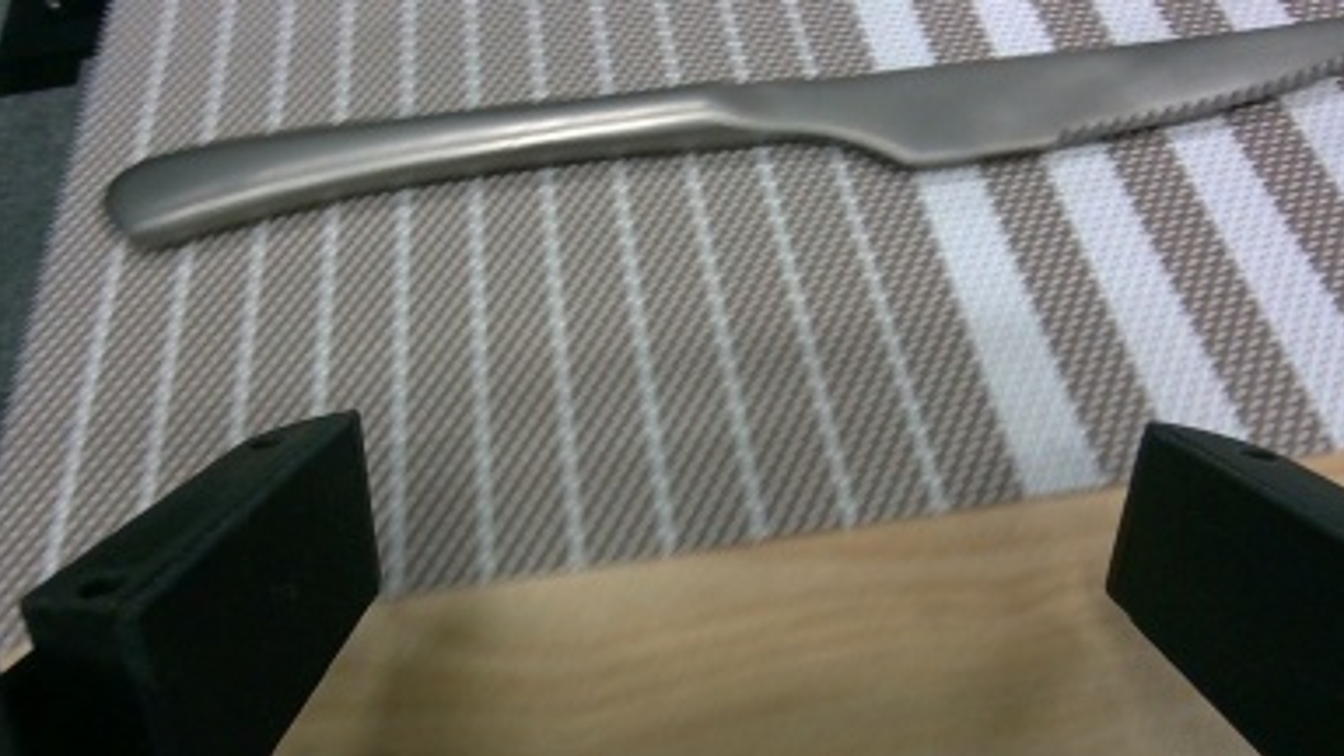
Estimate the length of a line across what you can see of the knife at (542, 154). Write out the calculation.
Real size ≈ 21.6 cm
Edges: (106, 201), (1338, 71)
Apparent size = √((1338 − 106)² + (201 − 71)²) = 1239 px
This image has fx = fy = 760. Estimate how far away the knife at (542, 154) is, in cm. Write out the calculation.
Depth = focal length × real size ÷ apparent size = 760 × 21.6 ÷ 1239 = 13.2 cm
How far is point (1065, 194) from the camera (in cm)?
12.9
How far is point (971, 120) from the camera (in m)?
0.13
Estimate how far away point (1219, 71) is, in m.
0.13
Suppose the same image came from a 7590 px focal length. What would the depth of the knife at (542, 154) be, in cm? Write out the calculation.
Depth = focal length × real size ÷ apparent size = 7590 × 21.6 ÷ 1239 = 132.3 cm
